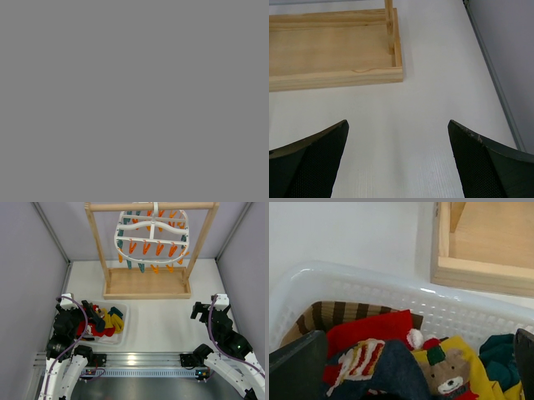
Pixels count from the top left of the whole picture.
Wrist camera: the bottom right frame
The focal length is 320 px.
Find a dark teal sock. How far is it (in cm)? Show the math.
Location: (502, 353)
Edges: (495, 334), (502, 389)
Apparent size = sqrt((502 - 495)^2 + (389 - 334)^2) = 55 px
Actual size: about 6.1 cm
Distance = focal length * actual size / apparent size = 320 * 6.1 / 55 = 35.5 cm
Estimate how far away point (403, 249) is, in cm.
47.1
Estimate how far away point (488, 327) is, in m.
0.35
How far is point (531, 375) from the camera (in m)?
0.13
